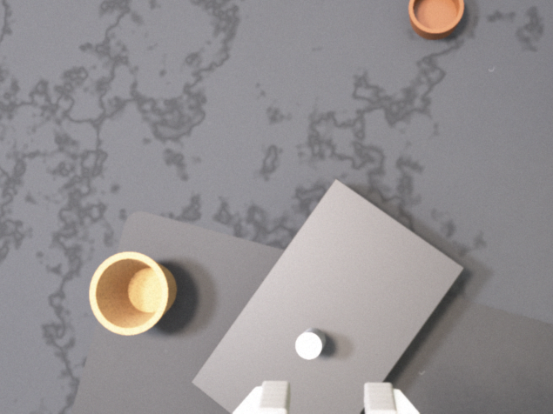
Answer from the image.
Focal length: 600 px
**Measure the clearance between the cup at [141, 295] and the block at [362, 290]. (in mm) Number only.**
37

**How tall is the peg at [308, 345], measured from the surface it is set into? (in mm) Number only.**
23

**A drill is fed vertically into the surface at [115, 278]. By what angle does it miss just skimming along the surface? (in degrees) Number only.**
12

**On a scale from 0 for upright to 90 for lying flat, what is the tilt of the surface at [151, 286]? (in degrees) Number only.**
90

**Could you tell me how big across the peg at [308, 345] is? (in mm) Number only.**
14

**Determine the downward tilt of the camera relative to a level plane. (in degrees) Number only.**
79

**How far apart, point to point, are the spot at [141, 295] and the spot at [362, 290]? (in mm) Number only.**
145

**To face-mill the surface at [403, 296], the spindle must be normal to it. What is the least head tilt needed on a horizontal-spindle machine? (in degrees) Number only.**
90

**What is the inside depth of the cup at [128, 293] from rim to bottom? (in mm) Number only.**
32

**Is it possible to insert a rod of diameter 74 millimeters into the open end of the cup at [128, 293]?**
No.

